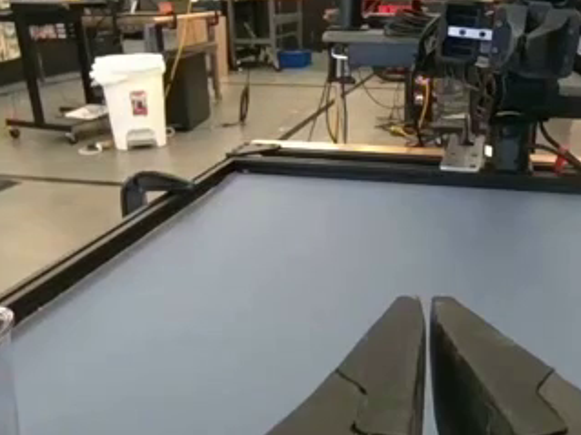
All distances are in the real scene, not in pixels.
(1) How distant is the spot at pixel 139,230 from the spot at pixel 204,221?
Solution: 6.8 centimeters
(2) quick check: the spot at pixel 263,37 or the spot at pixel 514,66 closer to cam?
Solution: the spot at pixel 514,66
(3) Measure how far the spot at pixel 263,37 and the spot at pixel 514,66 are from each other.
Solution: 534.3 centimeters
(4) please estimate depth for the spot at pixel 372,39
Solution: 117.4 centimeters
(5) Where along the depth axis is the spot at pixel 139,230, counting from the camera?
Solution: 62.3 centimeters
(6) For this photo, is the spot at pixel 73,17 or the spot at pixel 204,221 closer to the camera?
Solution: the spot at pixel 204,221
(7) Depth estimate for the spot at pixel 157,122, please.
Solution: 421.0 centimeters
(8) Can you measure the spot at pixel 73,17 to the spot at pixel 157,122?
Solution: 97.9 centimeters
